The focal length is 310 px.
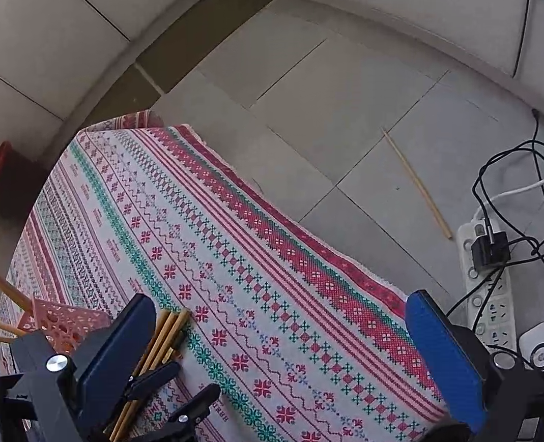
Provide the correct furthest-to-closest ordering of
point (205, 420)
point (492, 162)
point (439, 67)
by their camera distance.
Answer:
point (439, 67), point (492, 162), point (205, 420)

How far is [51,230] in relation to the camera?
1.446 ft

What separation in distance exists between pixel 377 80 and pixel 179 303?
1.826 feet

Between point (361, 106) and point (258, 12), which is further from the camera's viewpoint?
point (258, 12)

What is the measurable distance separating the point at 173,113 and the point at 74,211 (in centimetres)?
49.2

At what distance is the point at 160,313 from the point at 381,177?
409 millimetres

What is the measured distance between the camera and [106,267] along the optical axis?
0.350 m

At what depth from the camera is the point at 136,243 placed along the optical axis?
33.5 centimetres

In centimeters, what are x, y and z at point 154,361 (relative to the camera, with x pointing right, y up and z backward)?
(-11.4, -13.7, -26.8)

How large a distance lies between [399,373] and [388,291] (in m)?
0.068

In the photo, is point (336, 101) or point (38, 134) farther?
point (38, 134)

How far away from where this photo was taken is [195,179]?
1.070 feet

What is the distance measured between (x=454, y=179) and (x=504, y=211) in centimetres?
10.3

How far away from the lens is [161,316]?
28.1 cm

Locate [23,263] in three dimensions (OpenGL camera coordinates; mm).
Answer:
(-486, -87, -468)

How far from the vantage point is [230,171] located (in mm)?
348

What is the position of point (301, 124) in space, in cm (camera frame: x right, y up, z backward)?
(6.0, 19.6, -61.8)

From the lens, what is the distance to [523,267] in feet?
1.174

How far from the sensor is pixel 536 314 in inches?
12.99

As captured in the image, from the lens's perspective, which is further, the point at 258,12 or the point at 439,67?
the point at 258,12

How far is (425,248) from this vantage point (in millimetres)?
448

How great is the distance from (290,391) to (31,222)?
22.13 inches

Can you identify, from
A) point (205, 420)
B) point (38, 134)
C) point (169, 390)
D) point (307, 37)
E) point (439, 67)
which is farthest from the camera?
point (38, 134)
